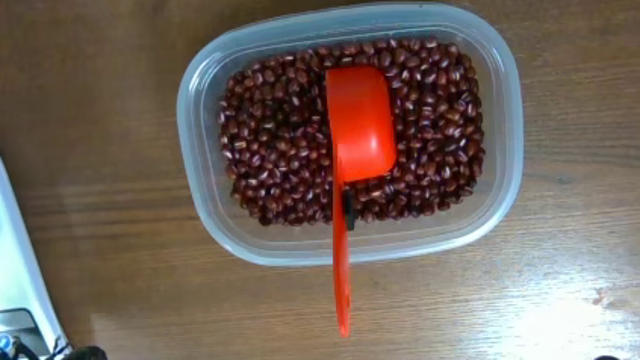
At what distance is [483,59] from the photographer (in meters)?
0.23

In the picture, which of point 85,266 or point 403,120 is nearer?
point 403,120

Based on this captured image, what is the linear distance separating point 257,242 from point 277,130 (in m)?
0.06

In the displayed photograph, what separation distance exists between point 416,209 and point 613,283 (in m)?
0.16

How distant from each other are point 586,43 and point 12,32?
343mm

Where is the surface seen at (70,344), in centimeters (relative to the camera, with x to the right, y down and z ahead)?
(-17.5, 11.6, 35.3)

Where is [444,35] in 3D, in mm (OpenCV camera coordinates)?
(60, -69, 235)

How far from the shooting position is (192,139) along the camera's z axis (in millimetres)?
238

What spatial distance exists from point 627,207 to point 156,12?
31.4cm

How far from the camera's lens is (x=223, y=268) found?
0.33m

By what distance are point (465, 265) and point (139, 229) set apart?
216 millimetres

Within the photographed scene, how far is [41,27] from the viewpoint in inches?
12.17

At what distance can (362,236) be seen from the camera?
26.2 centimetres

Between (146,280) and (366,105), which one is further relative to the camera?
(146,280)

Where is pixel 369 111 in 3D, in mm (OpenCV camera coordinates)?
(24, -32, 233)

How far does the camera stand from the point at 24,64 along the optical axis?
1.033ft

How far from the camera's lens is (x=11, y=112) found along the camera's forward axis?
0.32m

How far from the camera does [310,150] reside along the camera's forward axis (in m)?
0.26

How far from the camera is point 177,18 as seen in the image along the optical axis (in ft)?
0.98

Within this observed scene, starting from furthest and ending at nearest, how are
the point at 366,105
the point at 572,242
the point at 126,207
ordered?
the point at 126,207, the point at 572,242, the point at 366,105

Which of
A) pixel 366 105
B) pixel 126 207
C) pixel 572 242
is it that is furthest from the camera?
pixel 126 207

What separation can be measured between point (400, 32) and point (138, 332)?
268mm
